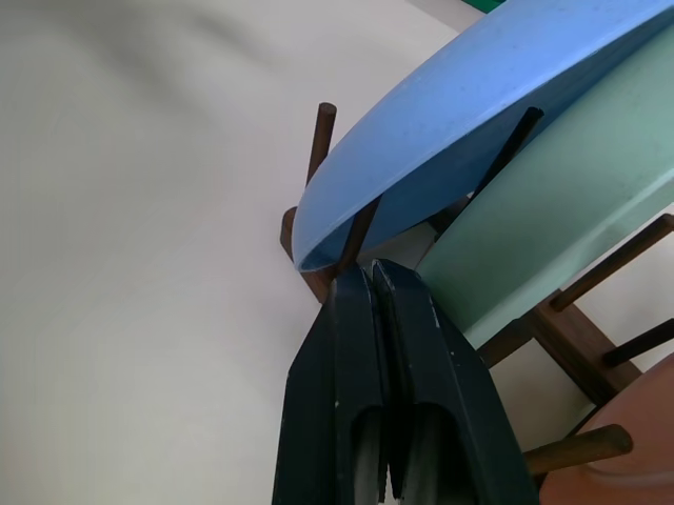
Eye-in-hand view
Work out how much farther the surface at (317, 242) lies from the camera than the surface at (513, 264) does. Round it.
4 cm
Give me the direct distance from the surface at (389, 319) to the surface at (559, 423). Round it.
19 cm
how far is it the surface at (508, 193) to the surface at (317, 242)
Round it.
5 cm
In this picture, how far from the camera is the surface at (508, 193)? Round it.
8 cm
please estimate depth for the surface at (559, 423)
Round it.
21 cm
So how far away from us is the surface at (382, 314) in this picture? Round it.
8 cm
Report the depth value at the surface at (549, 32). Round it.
8 cm
